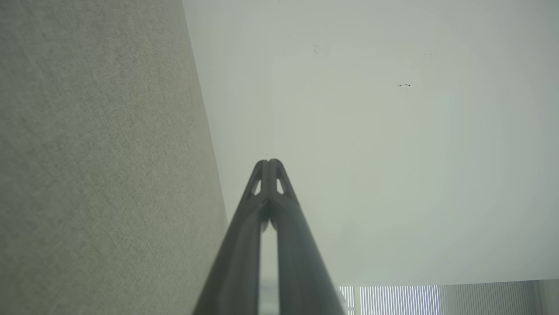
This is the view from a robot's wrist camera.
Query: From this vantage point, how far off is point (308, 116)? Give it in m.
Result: 0.646 m
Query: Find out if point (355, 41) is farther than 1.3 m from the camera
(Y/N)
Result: N
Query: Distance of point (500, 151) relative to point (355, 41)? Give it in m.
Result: 0.565 m
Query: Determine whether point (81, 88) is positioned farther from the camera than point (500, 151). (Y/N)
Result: N
